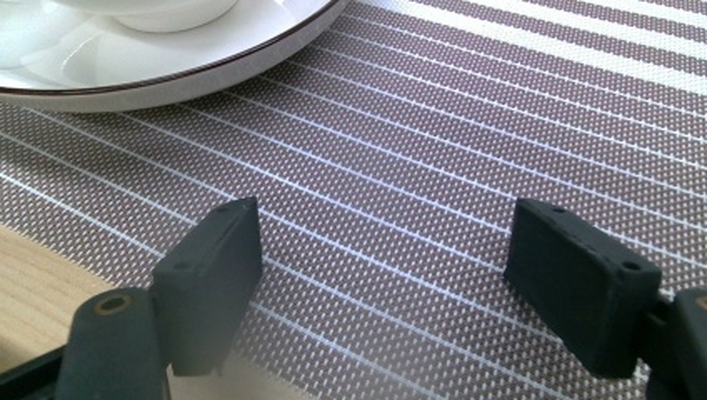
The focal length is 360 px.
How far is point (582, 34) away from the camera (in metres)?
0.16

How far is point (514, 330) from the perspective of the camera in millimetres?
97

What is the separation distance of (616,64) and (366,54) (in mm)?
103

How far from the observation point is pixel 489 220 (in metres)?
0.11

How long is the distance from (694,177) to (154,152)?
185mm

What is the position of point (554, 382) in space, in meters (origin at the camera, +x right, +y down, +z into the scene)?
(0.051, 0.047, 0.091)

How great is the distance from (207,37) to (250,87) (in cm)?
3.1

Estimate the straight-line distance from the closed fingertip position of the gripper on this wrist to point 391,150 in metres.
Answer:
0.03

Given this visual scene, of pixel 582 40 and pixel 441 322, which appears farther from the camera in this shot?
pixel 582 40

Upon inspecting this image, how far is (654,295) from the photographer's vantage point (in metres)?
0.06

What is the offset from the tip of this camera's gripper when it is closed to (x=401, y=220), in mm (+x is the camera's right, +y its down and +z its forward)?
(6, 0, 1)

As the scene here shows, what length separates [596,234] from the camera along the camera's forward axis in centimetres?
7.1

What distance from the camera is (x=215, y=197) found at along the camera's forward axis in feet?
0.39

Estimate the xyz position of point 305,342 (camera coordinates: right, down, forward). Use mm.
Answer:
(-12, 38, 96)

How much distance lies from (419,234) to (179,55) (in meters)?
0.12

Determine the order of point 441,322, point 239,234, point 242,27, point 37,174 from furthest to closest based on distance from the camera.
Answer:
1. point 242,27
2. point 37,174
3. point 441,322
4. point 239,234

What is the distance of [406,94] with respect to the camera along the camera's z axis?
0.459 ft

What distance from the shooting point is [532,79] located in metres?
0.14

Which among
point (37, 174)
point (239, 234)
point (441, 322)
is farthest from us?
point (37, 174)

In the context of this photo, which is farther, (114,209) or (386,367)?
(114,209)

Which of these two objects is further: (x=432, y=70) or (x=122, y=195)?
(x=432, y=70)

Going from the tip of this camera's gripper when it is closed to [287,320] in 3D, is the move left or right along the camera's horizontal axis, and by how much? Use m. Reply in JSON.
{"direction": "left", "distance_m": 0.027}

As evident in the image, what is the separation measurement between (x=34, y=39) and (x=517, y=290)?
0.661 ft

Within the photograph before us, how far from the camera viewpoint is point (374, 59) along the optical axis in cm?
15.0

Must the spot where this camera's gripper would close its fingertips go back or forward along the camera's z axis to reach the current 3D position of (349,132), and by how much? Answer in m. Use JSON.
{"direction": "forward", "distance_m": 0.019}

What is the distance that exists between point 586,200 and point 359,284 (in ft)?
0.26

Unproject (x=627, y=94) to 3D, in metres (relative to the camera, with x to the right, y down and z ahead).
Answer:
(0.107, -0.041, 0.140)
